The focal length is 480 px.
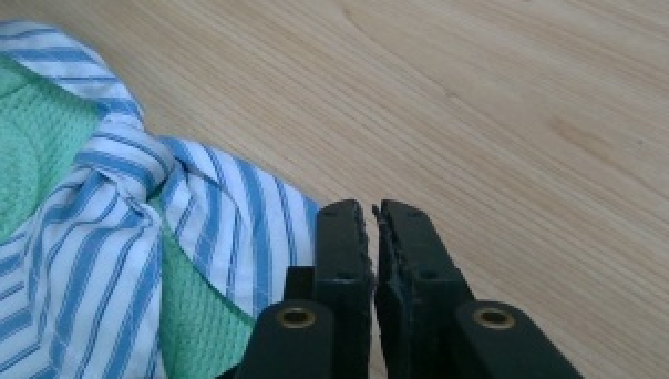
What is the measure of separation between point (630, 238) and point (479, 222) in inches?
1.77

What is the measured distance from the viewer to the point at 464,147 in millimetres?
162

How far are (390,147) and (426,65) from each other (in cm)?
4.0

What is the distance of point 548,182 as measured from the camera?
15.5 centimetres

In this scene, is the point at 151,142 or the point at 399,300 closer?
the point at 399,300

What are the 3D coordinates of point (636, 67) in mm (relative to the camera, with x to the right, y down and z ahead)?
(111, -45, 180)

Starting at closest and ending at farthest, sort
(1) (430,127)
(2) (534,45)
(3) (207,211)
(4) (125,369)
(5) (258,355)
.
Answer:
(5) (258,355), (4) (125,369), (3) (207,211), (1) (430,127), (2) (534,45)

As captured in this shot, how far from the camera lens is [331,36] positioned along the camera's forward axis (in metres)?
0.188

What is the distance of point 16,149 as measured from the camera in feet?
0.451

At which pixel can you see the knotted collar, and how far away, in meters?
(118, 196), 0.131 meters

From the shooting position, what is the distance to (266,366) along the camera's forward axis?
0.189ft

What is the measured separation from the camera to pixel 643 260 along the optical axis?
0.141 m

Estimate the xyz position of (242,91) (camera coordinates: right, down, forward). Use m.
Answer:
(-0.033, -0.035, 0.174)

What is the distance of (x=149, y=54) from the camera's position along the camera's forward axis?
0.605 ft

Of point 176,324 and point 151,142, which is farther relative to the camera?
point 151,142

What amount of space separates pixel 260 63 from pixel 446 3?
0.080m

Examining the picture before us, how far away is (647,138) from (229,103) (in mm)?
144

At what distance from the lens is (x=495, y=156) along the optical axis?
16.0cm
